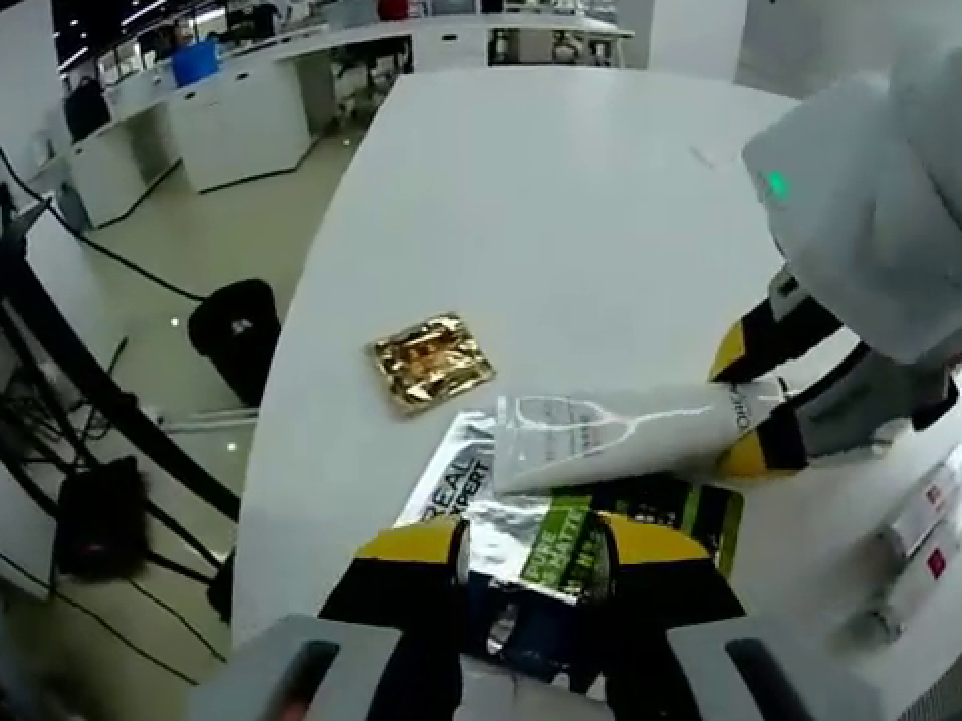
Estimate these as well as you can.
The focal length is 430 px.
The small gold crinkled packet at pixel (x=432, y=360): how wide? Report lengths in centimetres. 6.1 cm
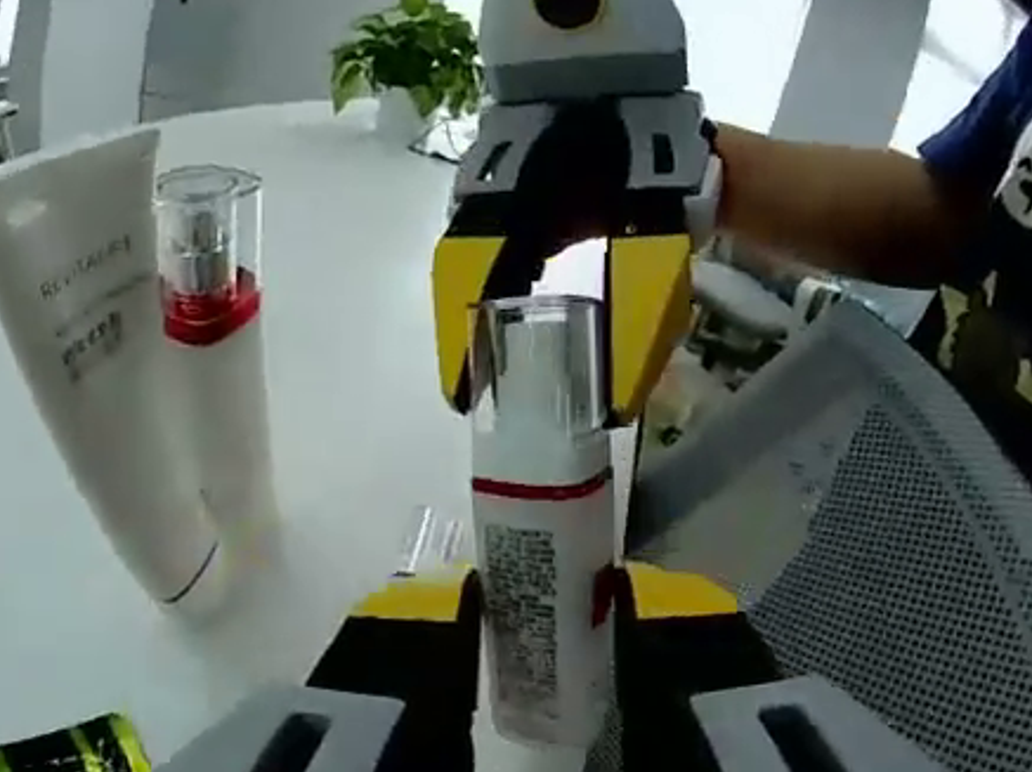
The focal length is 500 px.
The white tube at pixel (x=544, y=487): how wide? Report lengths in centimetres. 2.9 cm
